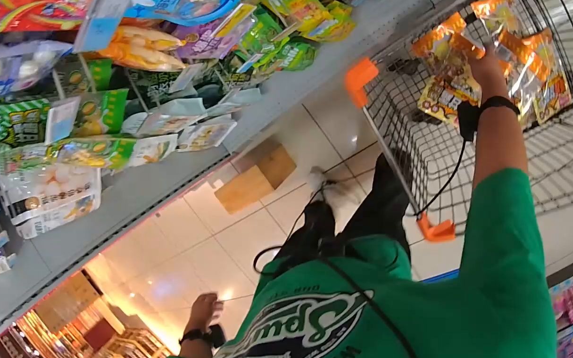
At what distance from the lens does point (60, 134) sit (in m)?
0.308

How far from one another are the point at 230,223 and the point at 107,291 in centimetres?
398.2

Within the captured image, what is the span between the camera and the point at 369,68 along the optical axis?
460 millimetres

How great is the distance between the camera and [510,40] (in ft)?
1.702

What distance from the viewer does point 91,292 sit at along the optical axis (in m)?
4.048

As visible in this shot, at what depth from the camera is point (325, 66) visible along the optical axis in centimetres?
113.1

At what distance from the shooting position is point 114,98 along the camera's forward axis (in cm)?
40.5

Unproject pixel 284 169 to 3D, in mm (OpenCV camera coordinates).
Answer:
(-9, -46, 1419)

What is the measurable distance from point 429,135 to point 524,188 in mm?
540

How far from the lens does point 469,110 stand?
1.369 ft

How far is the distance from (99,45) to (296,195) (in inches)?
53.03

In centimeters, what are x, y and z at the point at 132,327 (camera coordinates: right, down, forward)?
(-281.5, 276.9, 429.4)

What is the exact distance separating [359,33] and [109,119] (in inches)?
35.87

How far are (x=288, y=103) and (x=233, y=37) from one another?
26.20 inches

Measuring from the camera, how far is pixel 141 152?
0.944 meters

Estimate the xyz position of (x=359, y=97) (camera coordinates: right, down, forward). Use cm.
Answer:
(12.9, -14.3, 48.6)

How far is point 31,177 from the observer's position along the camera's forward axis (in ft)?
1.462
